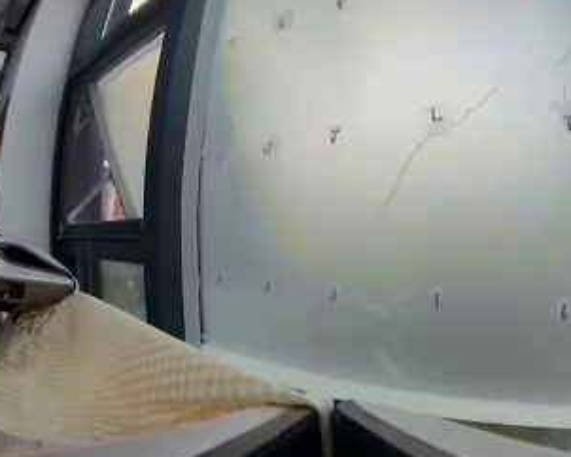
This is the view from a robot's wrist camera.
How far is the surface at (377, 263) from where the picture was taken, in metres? 0.500m
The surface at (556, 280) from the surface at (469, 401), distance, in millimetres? 262mm
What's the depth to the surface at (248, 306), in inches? 26.3in
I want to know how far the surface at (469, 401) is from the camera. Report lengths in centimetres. 38.6cm
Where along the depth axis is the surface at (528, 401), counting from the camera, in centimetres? 32.8cm
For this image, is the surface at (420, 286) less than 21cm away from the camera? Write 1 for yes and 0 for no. 0
